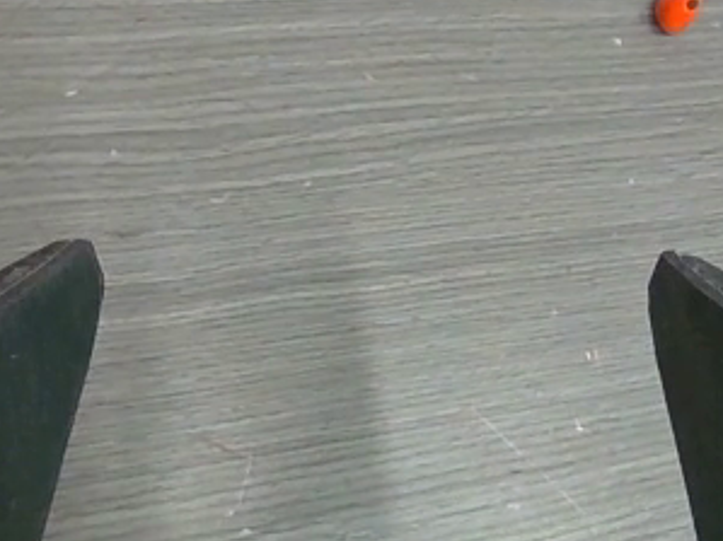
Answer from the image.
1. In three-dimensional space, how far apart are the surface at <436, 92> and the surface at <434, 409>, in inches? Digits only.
4.0
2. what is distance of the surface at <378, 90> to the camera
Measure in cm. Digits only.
30.3
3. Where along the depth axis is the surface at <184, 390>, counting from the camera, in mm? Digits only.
269
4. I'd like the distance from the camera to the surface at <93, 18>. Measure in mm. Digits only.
284
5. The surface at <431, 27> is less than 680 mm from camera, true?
yes
